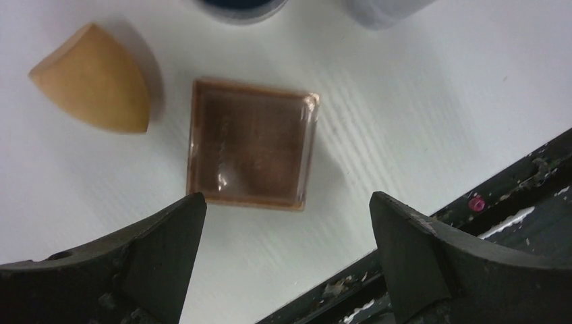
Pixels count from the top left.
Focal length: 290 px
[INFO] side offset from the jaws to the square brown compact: left: 18 millimetres
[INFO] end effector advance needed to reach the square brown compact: 37 millimetres
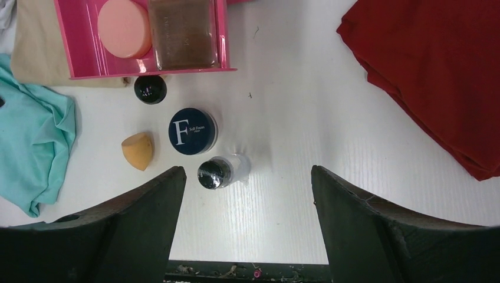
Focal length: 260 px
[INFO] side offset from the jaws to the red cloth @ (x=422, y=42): right: 183 millimetres
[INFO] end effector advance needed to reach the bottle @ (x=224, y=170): 62 millimetres
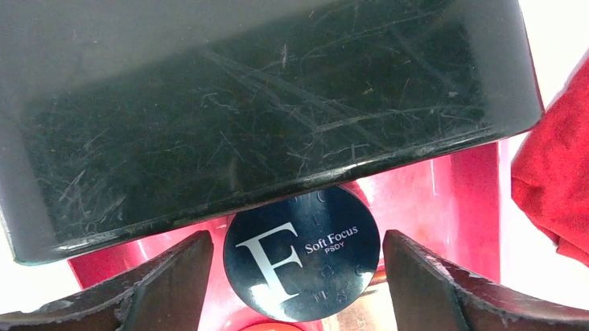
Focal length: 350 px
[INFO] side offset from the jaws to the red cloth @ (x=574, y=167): right: 222 millimetres
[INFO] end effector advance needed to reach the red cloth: 111 millimetres
